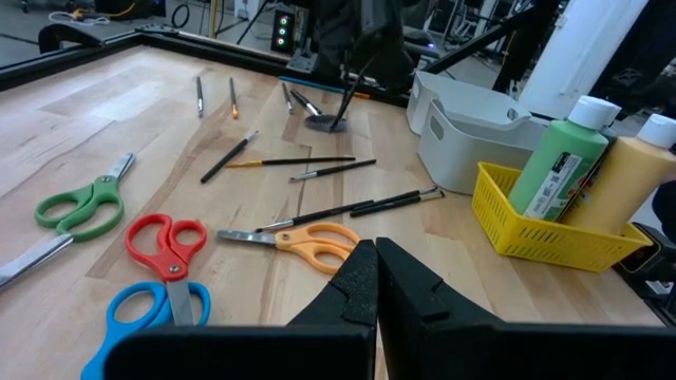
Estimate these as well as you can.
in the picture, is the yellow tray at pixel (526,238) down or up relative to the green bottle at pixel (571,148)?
down

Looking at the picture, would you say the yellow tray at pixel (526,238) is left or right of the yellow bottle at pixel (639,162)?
left

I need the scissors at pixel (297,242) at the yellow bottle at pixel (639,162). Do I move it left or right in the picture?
right

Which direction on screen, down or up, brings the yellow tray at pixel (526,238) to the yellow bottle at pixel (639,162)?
up

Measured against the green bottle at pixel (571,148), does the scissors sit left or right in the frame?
left

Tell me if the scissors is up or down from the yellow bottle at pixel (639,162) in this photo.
down

